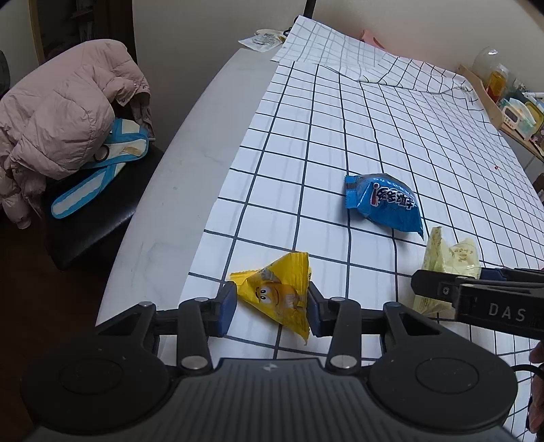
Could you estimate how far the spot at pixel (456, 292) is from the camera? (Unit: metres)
0.110 m.

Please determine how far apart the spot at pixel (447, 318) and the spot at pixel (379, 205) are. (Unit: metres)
0.126 m.

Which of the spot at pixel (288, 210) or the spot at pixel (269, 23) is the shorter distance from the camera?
The spot at pixel (288, 210).

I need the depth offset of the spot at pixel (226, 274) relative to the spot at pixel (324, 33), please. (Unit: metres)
-0.355 m.

